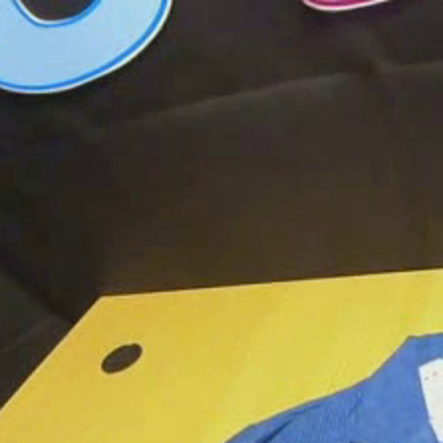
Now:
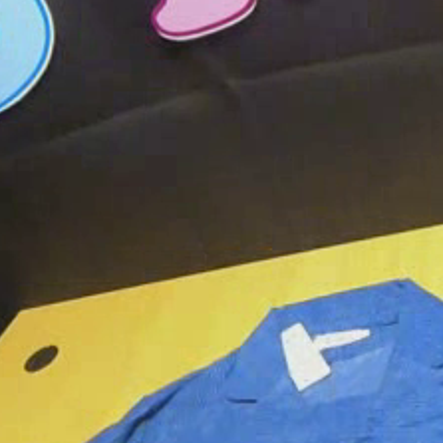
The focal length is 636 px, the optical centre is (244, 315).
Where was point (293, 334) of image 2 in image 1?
[433, 371]
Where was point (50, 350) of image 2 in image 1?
[133, 349]
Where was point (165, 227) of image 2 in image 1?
[284, 225]
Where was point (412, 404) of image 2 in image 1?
out of view
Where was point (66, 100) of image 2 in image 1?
[182, 68]
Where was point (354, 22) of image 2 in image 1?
out of view
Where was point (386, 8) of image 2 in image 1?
out of view
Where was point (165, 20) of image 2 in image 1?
out of view
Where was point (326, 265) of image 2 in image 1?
out of view
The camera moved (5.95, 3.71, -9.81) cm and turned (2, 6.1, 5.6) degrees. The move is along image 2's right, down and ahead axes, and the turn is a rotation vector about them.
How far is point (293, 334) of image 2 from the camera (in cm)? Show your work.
Same point in image 1: (433, 371)
Lens distortion: too large to triangulate
Estimated depth ≈ 62.6 cm
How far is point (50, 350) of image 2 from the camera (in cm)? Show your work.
Same point in image 1: (133, 349)
Lens distortion: too large to triangulate
Estimated depth ≈ 83.4 cm
